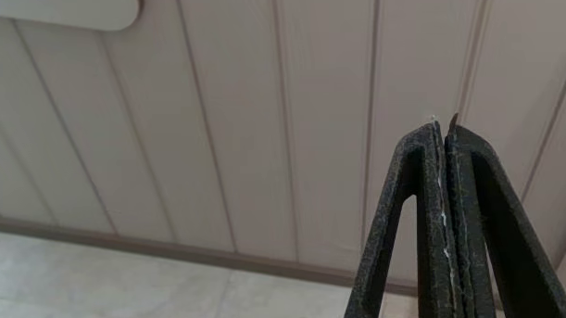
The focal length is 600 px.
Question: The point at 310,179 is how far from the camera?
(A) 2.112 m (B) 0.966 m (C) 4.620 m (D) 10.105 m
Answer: B

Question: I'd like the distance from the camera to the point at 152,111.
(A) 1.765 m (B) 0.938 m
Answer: B

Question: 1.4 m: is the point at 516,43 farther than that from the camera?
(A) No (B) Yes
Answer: A

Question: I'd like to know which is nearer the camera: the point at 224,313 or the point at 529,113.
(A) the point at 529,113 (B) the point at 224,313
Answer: A

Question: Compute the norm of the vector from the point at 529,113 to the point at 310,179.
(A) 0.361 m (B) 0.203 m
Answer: A

